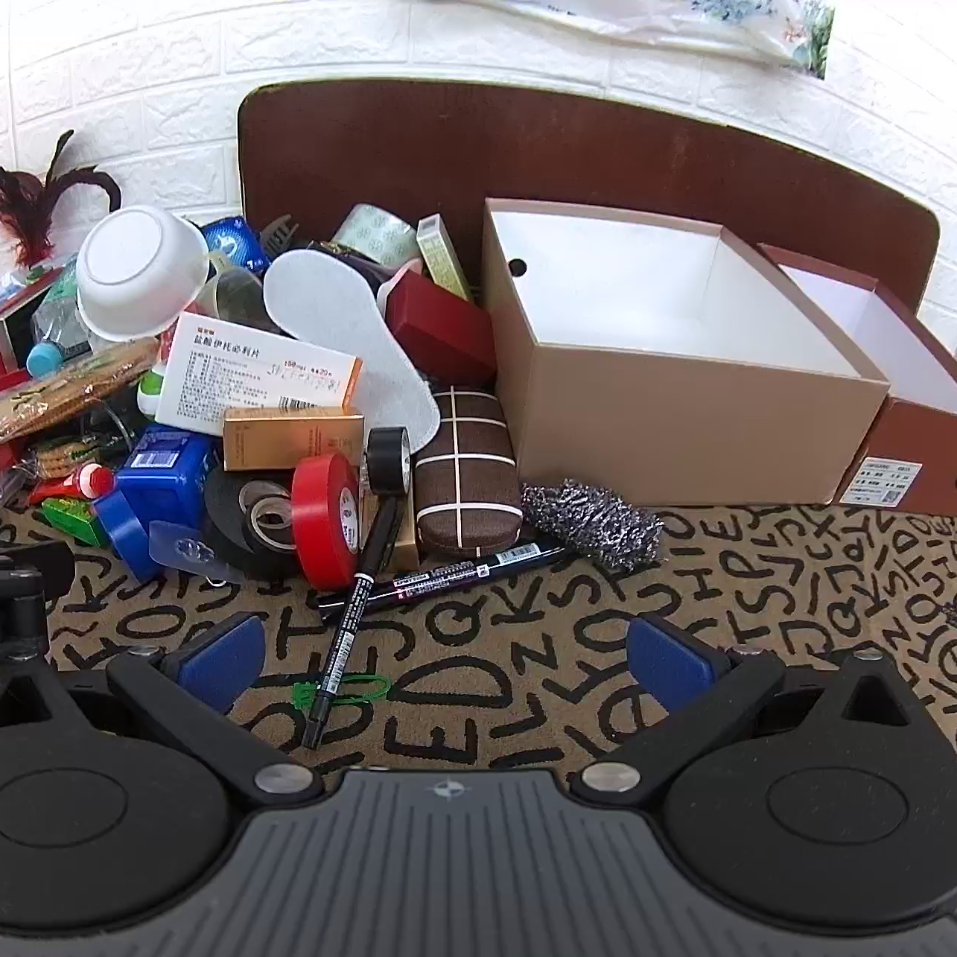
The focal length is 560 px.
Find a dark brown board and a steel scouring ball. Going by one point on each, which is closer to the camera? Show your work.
Dark brown board: pixel (582, 148), depth ≈ 48.8 cm
Steel scouring ball: pixel (594, 521), depth ≈ 30.8 cm
Compare the depths: 30.8 < 48.8
Answer: steel scouring ball
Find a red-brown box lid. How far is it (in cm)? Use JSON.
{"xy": [917, 380], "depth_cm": 43.9}
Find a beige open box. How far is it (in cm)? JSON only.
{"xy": [680, 372], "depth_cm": 29.5}
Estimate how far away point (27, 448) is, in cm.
32.3
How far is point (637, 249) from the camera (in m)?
0.543
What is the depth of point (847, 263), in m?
0.530
